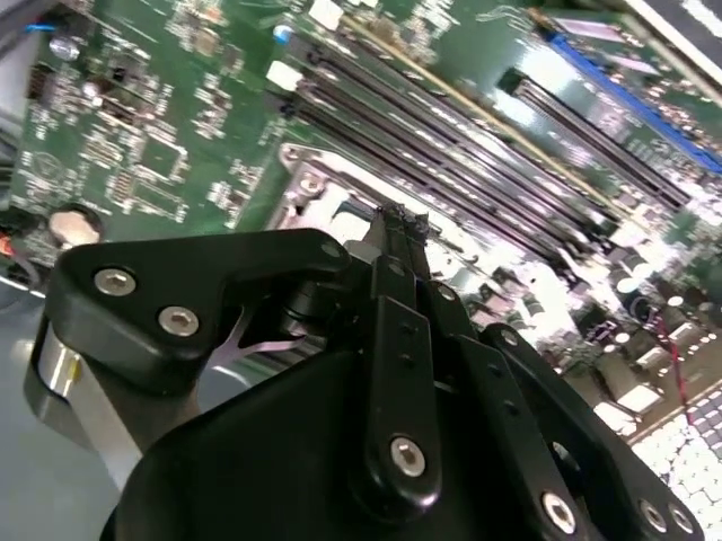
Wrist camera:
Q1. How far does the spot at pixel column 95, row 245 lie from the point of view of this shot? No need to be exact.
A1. 8 centimetres.

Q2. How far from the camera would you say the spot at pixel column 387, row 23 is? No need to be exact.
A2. 15 centimetres.

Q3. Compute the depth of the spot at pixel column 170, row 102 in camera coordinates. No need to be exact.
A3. 17 centimetres.

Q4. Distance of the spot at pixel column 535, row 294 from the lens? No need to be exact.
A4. 22 centimetres.

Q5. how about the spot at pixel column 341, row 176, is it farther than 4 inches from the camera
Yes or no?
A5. Yes.

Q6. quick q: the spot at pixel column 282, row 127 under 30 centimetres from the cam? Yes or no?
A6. Yes.

